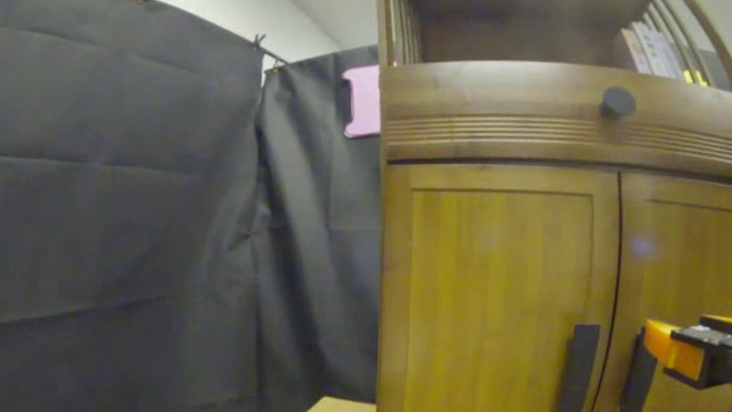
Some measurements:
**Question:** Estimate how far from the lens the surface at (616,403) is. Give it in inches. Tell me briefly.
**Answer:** The z-distance from the camera to the surface at (616,403) is 13.0in.

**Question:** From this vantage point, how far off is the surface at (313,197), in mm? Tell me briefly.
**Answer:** The surface at (313,197) sits 1169mm from the camera.

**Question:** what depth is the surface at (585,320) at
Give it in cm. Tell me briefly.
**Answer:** The camera sees the surface at (585,320) at a depth of 36.1cm.

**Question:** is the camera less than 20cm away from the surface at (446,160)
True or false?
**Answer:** false

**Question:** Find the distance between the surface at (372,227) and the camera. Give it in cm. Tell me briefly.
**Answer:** In camera coordinates, the surface at (372,227) has a depth of 113.3cm.

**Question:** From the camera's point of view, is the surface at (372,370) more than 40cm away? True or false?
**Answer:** true

